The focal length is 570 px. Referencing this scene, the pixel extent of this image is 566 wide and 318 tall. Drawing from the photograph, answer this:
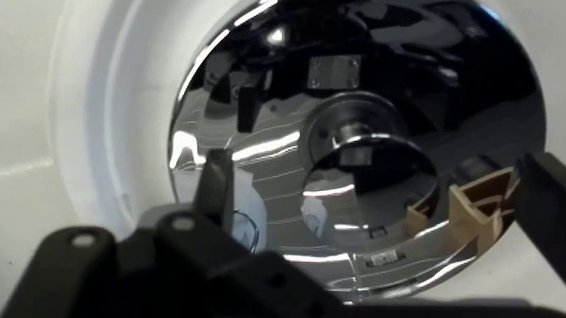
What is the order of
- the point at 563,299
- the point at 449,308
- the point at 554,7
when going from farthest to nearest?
1. the point at 563,299
2. the point at 554,7
3. the point at 449,308

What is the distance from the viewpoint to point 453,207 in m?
0.207

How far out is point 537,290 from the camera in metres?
0.235

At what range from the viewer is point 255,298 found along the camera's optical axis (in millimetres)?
89

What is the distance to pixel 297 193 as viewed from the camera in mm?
206

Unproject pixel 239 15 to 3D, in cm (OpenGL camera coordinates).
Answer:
(-1.4, 4.6, -17.9)

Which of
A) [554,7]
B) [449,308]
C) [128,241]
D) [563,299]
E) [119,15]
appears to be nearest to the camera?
[449,308]

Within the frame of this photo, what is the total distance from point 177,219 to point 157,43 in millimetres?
83

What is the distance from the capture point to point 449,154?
0.203m

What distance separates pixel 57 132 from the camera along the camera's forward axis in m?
0.179

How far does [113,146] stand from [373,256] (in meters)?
0.102

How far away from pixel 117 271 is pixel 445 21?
125 mm

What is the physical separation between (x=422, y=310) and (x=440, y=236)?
121 millimetres

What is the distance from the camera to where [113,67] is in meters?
0.176

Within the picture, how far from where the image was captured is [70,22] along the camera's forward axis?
0.541 feet

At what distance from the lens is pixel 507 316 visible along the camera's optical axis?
0.317 feet

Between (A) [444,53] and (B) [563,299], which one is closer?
(A) [444,53]

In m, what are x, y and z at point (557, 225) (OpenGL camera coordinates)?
(0.067, -0.016, -0.143)

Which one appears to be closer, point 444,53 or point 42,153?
point 444,53

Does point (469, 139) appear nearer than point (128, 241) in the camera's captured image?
No

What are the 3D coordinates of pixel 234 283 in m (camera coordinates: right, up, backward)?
(-0.008, -0.020, -0.092)

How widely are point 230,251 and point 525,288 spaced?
0.563 ft

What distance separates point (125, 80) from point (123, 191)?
40 millimetres
